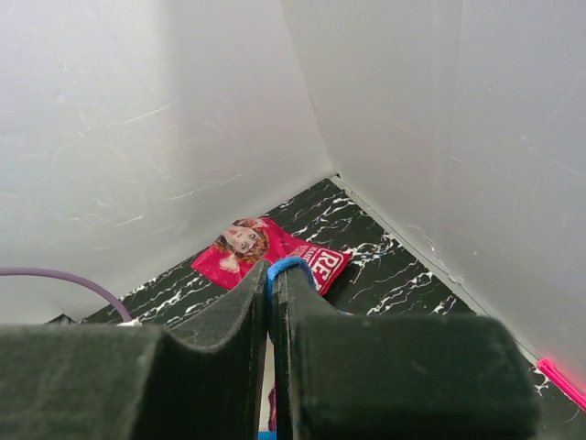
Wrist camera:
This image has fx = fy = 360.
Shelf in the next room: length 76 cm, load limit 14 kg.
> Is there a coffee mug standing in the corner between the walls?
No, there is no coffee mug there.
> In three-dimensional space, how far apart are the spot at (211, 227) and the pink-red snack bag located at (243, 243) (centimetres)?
23.5
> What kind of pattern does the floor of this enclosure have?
black marble with white veins
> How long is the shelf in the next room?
76 cm
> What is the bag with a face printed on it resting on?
the dark marbled surface
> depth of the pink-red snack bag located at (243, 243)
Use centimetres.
66.5
